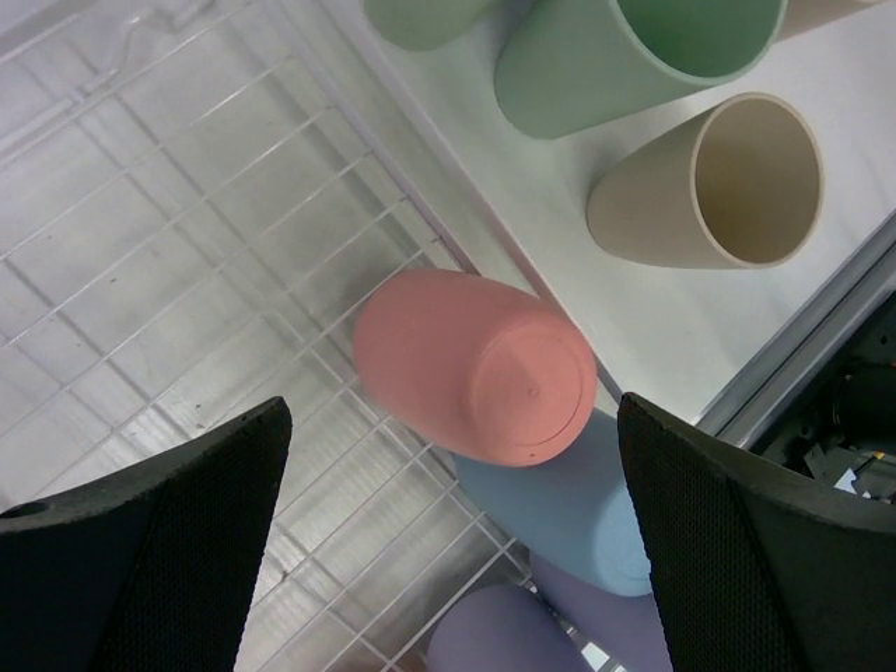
[request] To avoid a collision with the green cup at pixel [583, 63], should the gripper sidestep left or right?
[reply] Left
[request] The green cup doesn't move. Which way, right or left, does the dish rack at pixel [206, 210] need to travel in the image to reach it?
[reply] Right
[request] In the image, should the green cup move up or down to reach the dish rack at pixel [206, 210]?
[reply] Down
